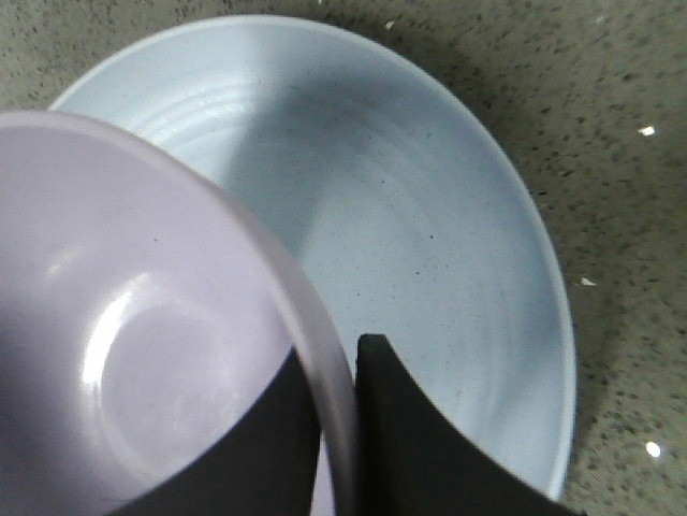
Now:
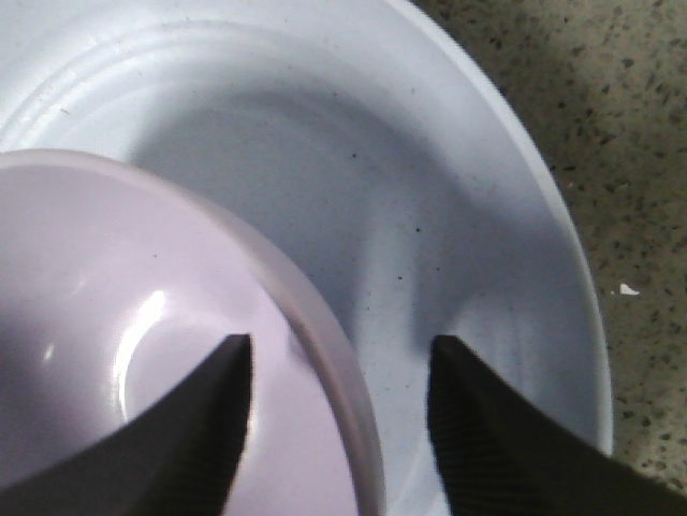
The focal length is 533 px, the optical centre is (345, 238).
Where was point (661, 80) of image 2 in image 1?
[604, 132]
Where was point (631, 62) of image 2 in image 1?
[583, 120]
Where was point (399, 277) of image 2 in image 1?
[417, 273]
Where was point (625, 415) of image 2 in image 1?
[589, 377]
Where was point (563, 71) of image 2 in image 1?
[535, 125]
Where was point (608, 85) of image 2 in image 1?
[567, 135]
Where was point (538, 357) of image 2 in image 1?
[522, 324]
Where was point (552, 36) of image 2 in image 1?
[527, 100]
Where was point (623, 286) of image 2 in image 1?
[584, 279]
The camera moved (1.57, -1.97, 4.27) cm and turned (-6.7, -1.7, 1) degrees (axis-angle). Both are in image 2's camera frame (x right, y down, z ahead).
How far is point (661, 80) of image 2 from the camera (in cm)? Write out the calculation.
Same point in image 1: (604, 132)
Lens distortion: small
Without the rotation = (604, 132) rotated by (6.7, 1.7, -1) degrees = (630, 58)
Parallax in x = 630 - 661 = -31 px
Pixels from centre = 630 - 345 = 285 px
Depth = (focal length × move right - pixels from centre × move ahead) / parallax = (533 × 1.57 - 285 × 4.27) / (-31) = (836.81 - 1216.95) / (-31) = -380.14 / (-31) = 12.3 cm
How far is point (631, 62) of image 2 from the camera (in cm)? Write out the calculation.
Same point in image 1: (583, 120)
Lens distortion: small
Without the rotation = (583, 120) rotated by (6.7, 1.7, -1) degrees = (608, 46)
Parallax in x = 608 - 631 = -23 px
Pixels from centre = 608 - 345 = 263 px
Depth = (focal length × move right - pixels from centre × move ahead) / parallax = (533 × 1.57 - 263 × 4.27) / (-23) = (836.81 - 1123.01) / (-23) = -286.2 / (-23) = 12.4 cm
